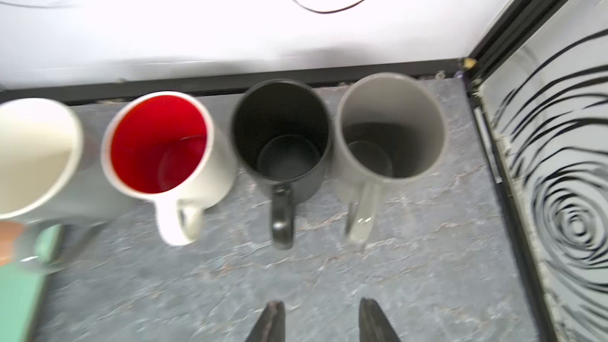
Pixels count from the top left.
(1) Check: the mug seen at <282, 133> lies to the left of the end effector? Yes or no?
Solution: Yes.
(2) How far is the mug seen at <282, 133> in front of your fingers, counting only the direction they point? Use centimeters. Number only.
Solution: 20.2
